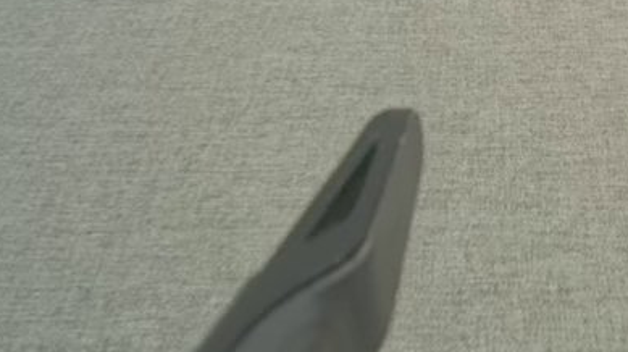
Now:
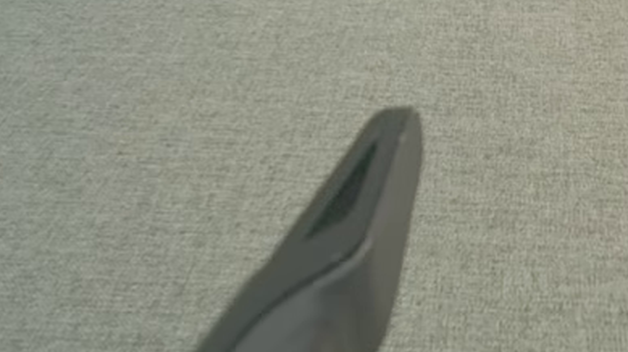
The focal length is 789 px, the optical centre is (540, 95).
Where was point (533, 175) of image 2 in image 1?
[467, 150]
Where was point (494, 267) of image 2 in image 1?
[425, 249]
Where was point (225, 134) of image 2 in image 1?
[137, 126]
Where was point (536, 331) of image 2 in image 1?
[470, 315]
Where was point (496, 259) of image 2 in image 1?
[427, 241]
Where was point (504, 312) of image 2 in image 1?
[435, 296]
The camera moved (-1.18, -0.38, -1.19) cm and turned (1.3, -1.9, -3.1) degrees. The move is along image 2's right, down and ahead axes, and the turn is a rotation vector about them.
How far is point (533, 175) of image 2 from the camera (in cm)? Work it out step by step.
Same point in image 1: (467, 150)
Lens distortion: small
Corrected for the turn = (467, 150) rotated by (-1.3, 1.9, 3.1) degrees = (490, 165)
Disparity in x = 490 − 533 = -43 px
Pixels from centre = 490 − 540 = -50 px
Depth = (focal length × move right − pixels from centre × move ahead) / disparity = (789 × (-1.18) − (-50) × (-1.19)) / (-43) = (-931.02 − 59.5) / (-43) = -990.52 / (-43) = 23.0 cm
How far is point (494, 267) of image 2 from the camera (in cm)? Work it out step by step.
Same point in image 1: (425, 249)
Lens distortion: small
Corrected for the turn = (425, 249) rotated by (-1.3, 1.9, 3.1) degrees = (442, 261)
Disparity in x = 442 − 494 = -52 px
Pixels from centre = 442 − 540 = -98 px
Depth = (focal length × move right − pixels from centre × move ahead) / disparity = (789 × (-1.18) − (-98) × (-1.19)) / (-52) = (-931.02 − 116.62) / (-52) = -1047.64 / (-52) = 20.1 cm
